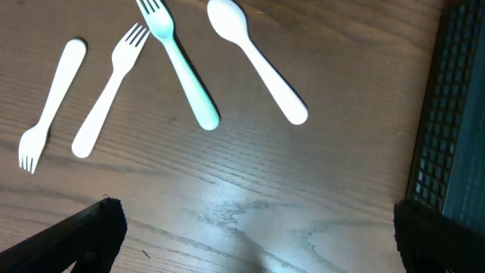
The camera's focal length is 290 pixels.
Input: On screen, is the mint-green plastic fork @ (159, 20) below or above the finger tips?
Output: above
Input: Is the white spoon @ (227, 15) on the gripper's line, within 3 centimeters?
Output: no
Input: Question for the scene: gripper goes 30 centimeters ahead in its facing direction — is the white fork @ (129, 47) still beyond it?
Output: no
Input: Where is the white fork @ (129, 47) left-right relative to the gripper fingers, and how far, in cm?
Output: 13.4 centimeters left
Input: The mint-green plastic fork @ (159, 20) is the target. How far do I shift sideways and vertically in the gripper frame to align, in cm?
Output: 10.2 centimeters left, 2.4 centimeters up
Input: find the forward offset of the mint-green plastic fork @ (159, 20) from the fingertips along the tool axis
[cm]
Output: 24.5 centimeters
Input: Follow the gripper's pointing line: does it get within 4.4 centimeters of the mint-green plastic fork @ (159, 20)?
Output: no
